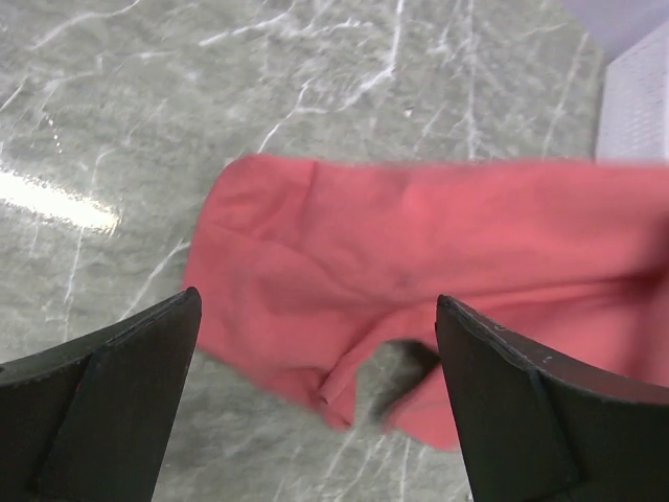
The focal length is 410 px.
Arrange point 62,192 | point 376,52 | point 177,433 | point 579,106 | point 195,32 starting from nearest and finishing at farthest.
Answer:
point 62,192
point 177,433
point 195,32
point 376,52
point 579,106

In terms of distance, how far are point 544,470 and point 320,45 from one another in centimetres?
35.4

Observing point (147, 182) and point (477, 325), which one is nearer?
point (477, 325)

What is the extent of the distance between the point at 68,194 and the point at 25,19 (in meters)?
0.106

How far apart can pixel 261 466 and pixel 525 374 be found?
0.888 feet

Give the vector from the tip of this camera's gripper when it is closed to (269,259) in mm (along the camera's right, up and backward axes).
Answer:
(-39, 13, -138)

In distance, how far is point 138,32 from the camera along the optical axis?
273 mm

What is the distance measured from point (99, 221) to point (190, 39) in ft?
0.477

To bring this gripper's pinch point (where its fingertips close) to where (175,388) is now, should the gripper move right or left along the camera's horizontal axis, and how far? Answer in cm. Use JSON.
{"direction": "left", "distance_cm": 4.3}

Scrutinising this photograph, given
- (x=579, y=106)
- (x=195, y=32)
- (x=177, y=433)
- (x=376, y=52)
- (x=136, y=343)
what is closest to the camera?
(x=136, y=343)

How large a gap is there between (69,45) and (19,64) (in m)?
0.031

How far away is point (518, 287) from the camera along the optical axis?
0.302m

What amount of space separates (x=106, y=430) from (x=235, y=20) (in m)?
0.311

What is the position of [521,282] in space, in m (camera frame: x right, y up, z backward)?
(0.138, -0.021, -0.299)

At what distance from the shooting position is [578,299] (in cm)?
30.3

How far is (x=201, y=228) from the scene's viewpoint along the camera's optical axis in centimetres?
28.0

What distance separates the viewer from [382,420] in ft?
1.165

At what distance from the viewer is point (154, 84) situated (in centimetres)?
27.7

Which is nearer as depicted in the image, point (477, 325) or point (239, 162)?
point (477, 325)

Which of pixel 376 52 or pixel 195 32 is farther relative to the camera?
pixel 376 52

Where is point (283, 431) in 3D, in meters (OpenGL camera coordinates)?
(-0.037, -0.134, -0.308)

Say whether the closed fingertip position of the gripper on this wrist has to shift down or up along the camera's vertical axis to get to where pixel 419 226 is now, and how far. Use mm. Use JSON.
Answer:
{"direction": "up", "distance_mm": 36}

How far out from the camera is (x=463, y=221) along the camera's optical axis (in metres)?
0.282

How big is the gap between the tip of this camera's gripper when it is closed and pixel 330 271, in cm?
14.2

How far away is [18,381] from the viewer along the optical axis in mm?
68

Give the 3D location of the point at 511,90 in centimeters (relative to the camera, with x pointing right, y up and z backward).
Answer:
(21.3, 19.4, -48.3)

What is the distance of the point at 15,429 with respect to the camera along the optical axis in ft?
0.210
